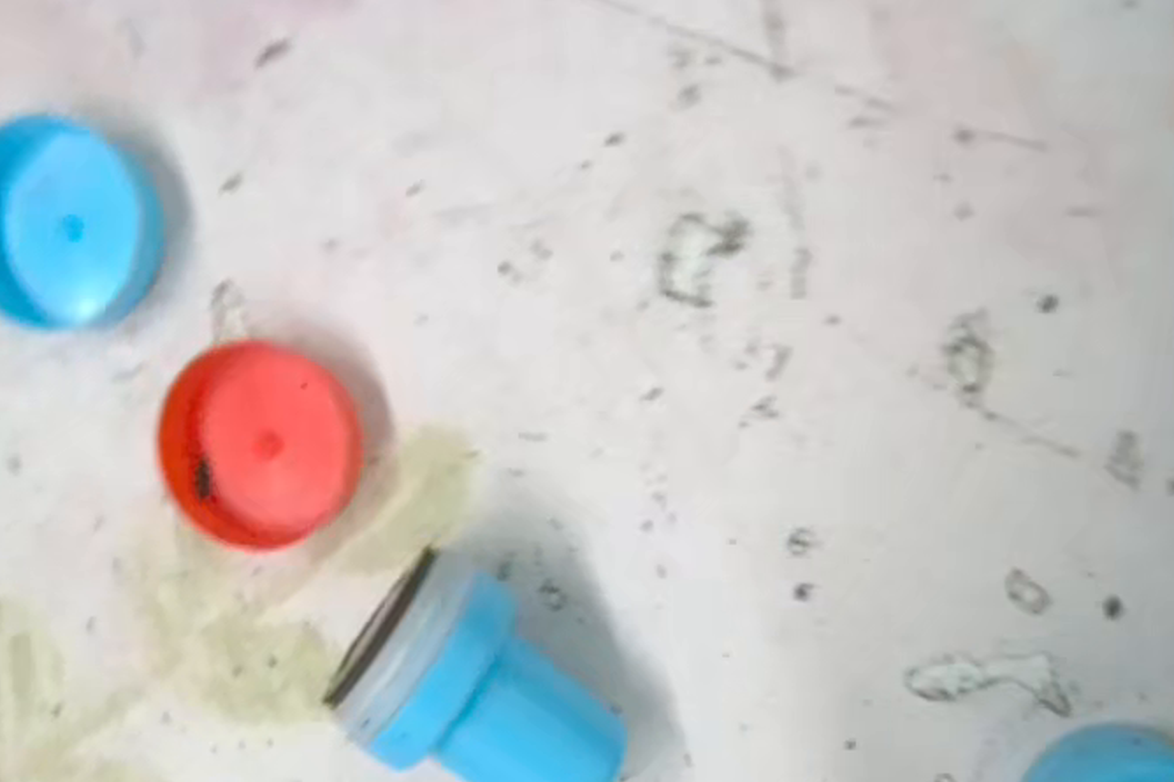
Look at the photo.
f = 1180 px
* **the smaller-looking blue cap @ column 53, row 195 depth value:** 16.0 cm
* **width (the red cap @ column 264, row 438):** 2.8 cm
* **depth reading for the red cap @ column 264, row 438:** 16.2 cm
